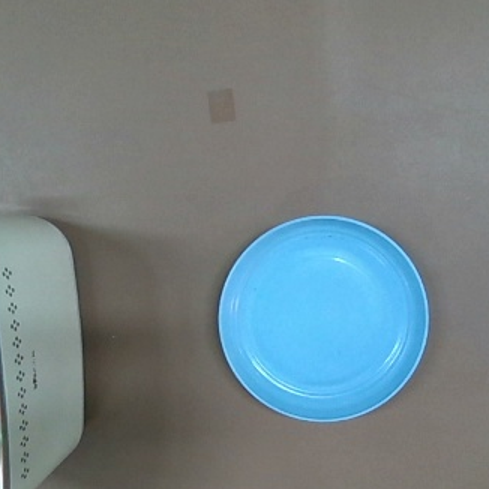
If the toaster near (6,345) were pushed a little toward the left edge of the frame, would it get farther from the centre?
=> yes
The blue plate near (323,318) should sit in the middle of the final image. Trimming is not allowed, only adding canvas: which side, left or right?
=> right
